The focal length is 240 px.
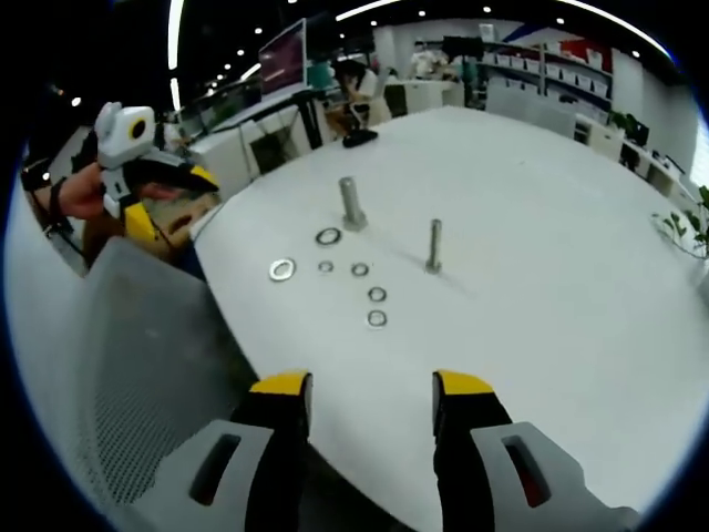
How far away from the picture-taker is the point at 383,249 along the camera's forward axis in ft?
0.892

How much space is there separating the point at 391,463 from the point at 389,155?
0.520 meters

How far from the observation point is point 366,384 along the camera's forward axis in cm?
17.3

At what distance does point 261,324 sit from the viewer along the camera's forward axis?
0.227 metres

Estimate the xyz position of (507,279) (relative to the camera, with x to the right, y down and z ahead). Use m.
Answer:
(0.153, 0.010, 0.213)

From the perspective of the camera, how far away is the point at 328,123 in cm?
203.7

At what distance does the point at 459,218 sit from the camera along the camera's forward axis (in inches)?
11.43

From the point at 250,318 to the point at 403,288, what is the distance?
167 millimetres

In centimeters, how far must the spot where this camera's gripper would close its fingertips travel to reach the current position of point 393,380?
5.7

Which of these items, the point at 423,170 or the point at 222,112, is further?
the point at 222,112

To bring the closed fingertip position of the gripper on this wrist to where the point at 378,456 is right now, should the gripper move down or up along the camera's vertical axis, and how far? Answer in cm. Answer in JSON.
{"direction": "down", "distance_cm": 7.4}

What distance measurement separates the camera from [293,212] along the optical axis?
0.366 meters

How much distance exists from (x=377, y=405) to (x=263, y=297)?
172 millimetres

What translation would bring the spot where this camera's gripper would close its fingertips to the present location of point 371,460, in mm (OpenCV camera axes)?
(3, 77, 4)

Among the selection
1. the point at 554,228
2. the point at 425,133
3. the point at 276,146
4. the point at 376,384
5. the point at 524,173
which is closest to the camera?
the point at 376,384

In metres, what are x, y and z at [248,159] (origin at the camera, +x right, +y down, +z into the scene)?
(-1.014, -0.992, 1.759)

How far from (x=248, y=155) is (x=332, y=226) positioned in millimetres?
1968

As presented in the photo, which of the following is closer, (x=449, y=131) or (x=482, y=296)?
(x=482, y=296)

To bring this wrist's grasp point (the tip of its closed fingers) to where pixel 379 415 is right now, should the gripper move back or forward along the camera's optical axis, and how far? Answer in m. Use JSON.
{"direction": "forward", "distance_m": 0.028}

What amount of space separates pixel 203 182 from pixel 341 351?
0.272 m

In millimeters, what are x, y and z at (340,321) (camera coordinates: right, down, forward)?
(-20, 49, 216)

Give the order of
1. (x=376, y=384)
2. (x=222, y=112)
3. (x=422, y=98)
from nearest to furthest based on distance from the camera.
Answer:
1. (x=376, y=384)
2. (x=422, y=98)
3. (x=222, y=112)

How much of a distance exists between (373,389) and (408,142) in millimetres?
556

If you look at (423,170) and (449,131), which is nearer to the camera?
(423,170)

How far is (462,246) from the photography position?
0.255 meters

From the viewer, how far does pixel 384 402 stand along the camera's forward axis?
0.160 meters

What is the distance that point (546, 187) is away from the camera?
0.323 metres
